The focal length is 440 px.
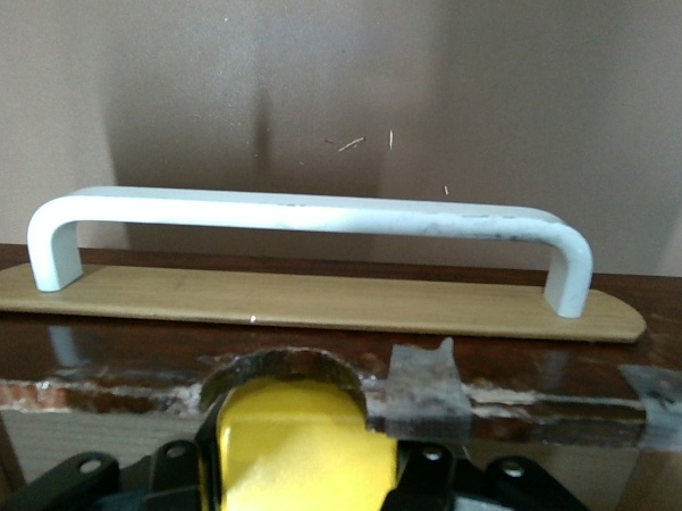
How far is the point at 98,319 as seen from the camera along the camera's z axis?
0.421ft

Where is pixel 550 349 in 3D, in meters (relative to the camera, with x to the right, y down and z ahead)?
(0.059, 0.026, 0.123)

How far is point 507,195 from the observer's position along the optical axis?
272 mm

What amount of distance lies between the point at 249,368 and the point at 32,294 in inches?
2.83

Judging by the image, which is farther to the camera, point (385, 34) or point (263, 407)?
point (385, 34)

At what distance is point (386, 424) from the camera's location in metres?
0.106

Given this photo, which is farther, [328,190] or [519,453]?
[328,190]

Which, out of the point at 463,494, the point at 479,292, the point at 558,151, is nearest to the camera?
the point at 463,494

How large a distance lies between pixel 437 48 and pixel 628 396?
0.199 metres

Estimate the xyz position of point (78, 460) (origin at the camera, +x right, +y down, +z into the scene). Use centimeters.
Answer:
(-6.5, 5.1, 10.9)

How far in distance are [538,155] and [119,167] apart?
0.258 metres

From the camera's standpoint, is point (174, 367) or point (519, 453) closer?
point (174, 367)

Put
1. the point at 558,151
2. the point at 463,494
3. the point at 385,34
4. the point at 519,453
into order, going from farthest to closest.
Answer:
the point at 558,151
the point at 385,34
the point at 519,453
the point at 463,494

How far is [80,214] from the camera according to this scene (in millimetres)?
124

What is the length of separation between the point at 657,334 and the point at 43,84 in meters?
0.322

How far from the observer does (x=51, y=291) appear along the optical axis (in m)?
0.134

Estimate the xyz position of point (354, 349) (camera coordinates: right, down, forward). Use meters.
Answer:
(0.004, 0.026, 0.121)

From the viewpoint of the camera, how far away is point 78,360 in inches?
4.43

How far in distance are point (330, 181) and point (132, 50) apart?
13.3 cm

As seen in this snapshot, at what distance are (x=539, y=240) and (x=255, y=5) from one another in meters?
0.198

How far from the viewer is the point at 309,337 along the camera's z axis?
12.5 cm

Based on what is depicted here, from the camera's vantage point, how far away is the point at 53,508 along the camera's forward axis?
95mm

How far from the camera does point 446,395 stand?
0.104 metres
